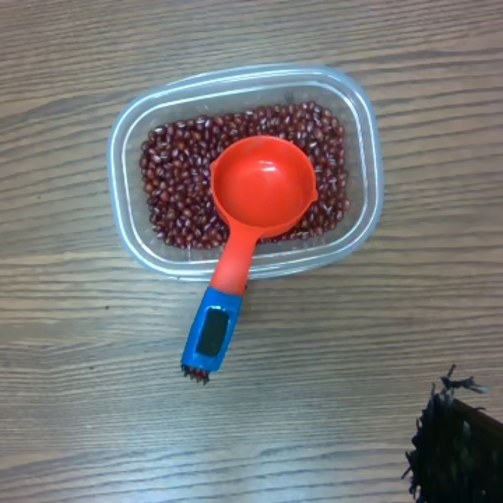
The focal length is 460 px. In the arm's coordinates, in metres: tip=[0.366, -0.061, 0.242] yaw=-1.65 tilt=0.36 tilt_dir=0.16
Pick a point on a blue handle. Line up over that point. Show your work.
Blue handle: at (211, 333)
Spot straight below the gripper: (230, 287)
Gap right in the image: about -0.010 m
Gap up in the image: about -0.025 m
Image right, in the arm's axes = (cos(yaw), sin(yaw)) = (cos(-1.65), sin(-1.65)) = (-0.079, -0.997)
Image up, in the arm's axes = (-sin(yaw), cos(yaw)) = (0.997, -0.079)
Move = gap right * image right + gap up * image up = -0.010 * (-0.079, -0.997) + (-0.025) * (0.997, -0.079) = (-0.024, 0.012) m
New position = tip + move = (0.366, -0.061) + (-0.024, 0.012) = (0.342, -0.049) m
Length of the move = sqrt((-0.024)^2 + 0.012^2) = 0.027 m
Lined up already (within 0.02 m)? 0.027 >= 0.02, so no
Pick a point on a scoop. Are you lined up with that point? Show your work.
Scoop: at (264, 175)
Spot straight below the gripper: (230, 287)
Gap right in the image: about 0.020 m
Gap up in the image: about 0.067 m
Image right, in the arm's axes = (cos(yaw), sin(yaw)) = (cos(-1.65), sin(-1.65)) = (-0.079, -0.997)
Image up, in the arm's axes = (-sin(yaw), cos(yaw)) = (0.997, -0.079)
Move = gap right * image right + gap up * image up = 0.020 * (-0.079, -0.997) + 0.067 * (0.997, -0.079) = (0.065, -0.025) m
New position = tip + move = (0.366, -0.061) + (0.065, -0.025) = (0.431, -0.086) m
Length of the move = sqrt(0.065^2 + (-0.025)^2) = 0.070 m
Lined up (within 0.02 m)? 0.070 >= 0.02, so no
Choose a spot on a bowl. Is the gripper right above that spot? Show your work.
Bowl: at (236, 90)
Spot straight below the gripper: (230, 287)
Gap right in the image: about 0.002 m
Gap up in the image: about 0.116 m
Image right, in the arm's axes = (cos(yaw), sin(yaw)) = (cos(-1.65), sin(-1.65)) = (-0.079, -0.997)
Image up, in the arm's axes = (-sin(yaw), cos(yaw)) = (0.997, -0.079)
Move = gap right * image right + gap up * image up = 0.002 * (-0.079, -0.997) + 0.116 * (0.997, -0.079) = (0.115, -0.011) m
New position = tip + move = (0.366, -0.061) + (0.115, -0.011) = (0.481, -0.072) m
Length of the move = sqrt(0.115^2 + (-0.011)^2) = 0.116 m
Lined up (within 0.02 m)? 0.116 >= 0.02, so no
